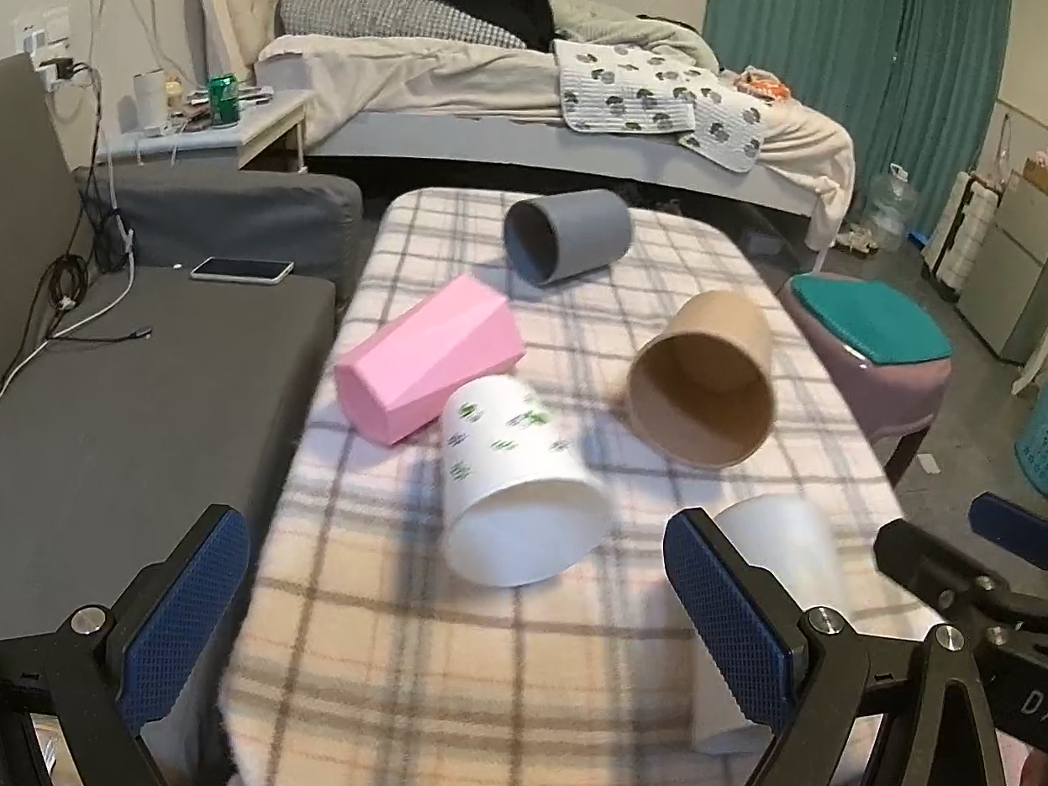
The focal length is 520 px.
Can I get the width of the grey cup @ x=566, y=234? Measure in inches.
Somewhere near 2.8 inches.
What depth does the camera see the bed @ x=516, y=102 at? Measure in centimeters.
About 133.0 centimeters from the camera.
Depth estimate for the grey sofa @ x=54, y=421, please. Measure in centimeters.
Close to 51.2 centimeters.
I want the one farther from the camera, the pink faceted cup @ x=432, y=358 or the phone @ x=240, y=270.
The phone, by depth.
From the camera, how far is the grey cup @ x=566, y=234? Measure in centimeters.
Close to 38.6 centimeters.
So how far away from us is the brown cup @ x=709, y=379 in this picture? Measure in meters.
Maybe 0.325 meters.
